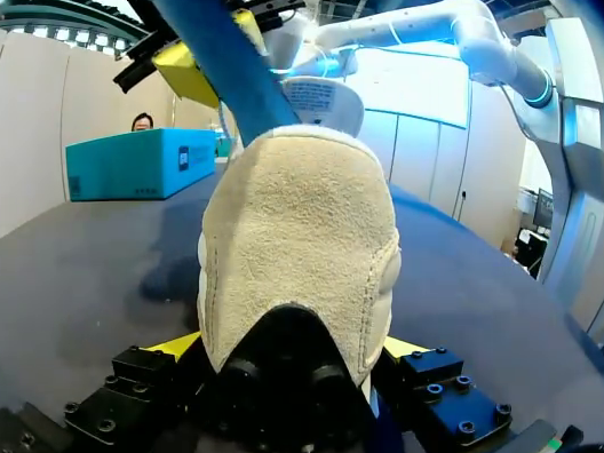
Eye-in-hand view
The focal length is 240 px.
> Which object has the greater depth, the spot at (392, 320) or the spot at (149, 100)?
It would be the spot at (149, 100).
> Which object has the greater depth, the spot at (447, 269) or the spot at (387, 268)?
It would be the spot at (447, 269).
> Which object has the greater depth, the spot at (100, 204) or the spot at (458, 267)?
It would be the spot at (100, 204).
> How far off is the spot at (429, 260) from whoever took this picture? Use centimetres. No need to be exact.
I'd say 28 centimeters.
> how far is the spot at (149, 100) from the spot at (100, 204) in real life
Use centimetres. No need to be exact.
251 centimeters
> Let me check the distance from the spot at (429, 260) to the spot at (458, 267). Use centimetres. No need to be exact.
Roughly 4 centimeters.
